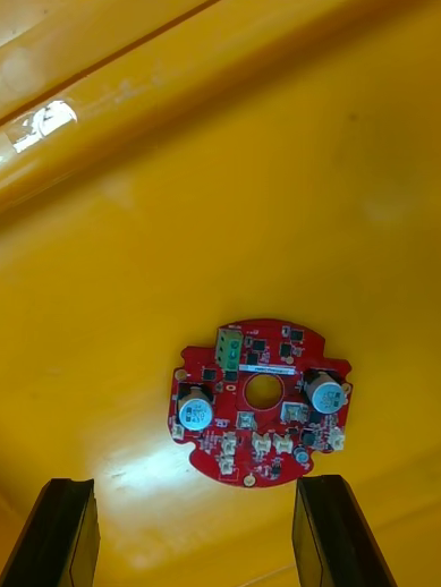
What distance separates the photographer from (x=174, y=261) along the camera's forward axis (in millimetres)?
204

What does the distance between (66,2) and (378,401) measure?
0.236 m

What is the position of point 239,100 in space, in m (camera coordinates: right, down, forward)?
(0.008, -0.080, 0.183)

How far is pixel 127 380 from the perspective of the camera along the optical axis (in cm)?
22.4

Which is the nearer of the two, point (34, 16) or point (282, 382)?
point (34, 16)

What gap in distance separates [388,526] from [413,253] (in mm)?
172

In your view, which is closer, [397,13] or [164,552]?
[397,13]

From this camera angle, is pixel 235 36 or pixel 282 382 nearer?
pixel 235 36

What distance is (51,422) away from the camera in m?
0.229

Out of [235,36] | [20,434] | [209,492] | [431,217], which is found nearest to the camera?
[235,36]

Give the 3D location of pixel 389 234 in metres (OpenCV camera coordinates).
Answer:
(0.079, -0.028, 0.210)

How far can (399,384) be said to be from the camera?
241mm

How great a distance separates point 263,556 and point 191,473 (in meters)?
0.081

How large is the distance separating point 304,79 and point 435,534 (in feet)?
0.864

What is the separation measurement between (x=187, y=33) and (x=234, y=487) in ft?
0.747

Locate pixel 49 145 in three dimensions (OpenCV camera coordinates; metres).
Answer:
(-0.048, -0.042, 0.122)

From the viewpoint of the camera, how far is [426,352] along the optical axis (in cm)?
23.6

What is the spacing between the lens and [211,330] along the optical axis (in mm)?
218

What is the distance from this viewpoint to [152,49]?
0.381 ft

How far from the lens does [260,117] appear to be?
186 mm

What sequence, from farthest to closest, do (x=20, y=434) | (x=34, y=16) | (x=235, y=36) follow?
1. (x=20, y=434)
2. (x=34, y=16)
3. (x=235, y=36)

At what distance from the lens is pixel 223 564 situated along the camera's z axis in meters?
0.277

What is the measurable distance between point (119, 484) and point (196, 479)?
0.141 ft
